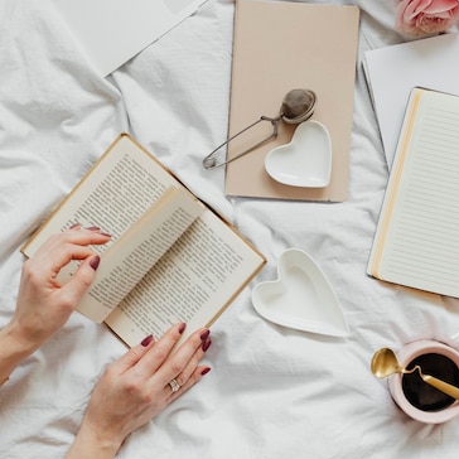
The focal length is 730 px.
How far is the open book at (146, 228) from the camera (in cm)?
89.3
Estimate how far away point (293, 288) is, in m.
0.90
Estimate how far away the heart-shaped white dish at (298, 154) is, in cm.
89.5
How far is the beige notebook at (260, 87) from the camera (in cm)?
89.2
